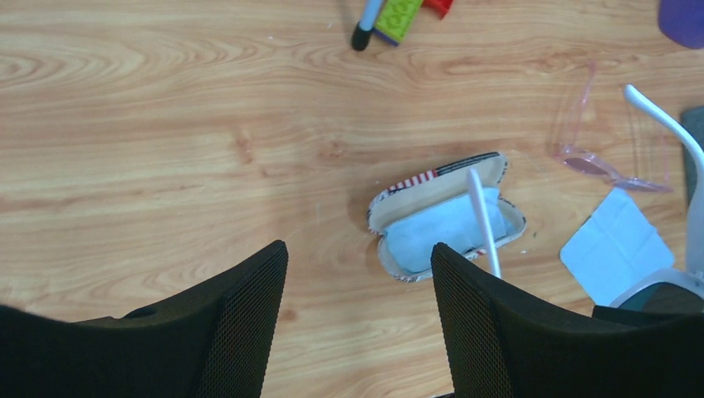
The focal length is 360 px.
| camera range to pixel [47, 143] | 31.1 centimeters |
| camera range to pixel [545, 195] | 43.2 centimeters |
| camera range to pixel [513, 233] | 36.9 centimeters |
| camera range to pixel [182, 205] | 33.5 centimeters |
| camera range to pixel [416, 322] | 38.3 centimeters |
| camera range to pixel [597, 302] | 44.0 centimeters |
